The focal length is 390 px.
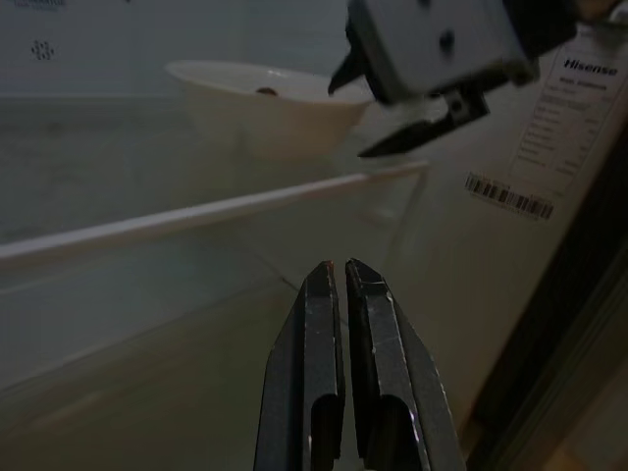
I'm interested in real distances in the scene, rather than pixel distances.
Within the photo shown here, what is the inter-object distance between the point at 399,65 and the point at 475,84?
0.10 m

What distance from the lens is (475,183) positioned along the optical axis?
324 millimetres

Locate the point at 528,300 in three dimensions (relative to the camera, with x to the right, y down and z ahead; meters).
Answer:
(0.186, 0.055, 0.338)

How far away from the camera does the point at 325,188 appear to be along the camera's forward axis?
0.25 meters

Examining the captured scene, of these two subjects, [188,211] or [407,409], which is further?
[188,211]

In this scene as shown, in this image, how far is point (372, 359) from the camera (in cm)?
7.1

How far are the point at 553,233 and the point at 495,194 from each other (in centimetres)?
5.2

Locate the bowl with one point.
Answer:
(265,108)

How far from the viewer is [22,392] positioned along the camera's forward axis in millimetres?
356

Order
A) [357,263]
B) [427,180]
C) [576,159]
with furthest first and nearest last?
[427,180]
[576,159]
[357,263]

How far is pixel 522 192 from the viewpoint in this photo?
11.96 inches

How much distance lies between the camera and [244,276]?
21.46 inches

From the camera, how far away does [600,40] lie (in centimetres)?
24.0

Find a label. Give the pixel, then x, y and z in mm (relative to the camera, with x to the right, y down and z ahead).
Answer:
(578, 108), at (177, -86, 259)

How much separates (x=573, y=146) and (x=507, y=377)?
0.757ft

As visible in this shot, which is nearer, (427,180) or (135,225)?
(135,225)

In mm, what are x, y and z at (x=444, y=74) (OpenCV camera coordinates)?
(49, -61, 146)

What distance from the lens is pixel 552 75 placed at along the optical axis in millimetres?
261

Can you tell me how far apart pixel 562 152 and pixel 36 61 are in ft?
1.42
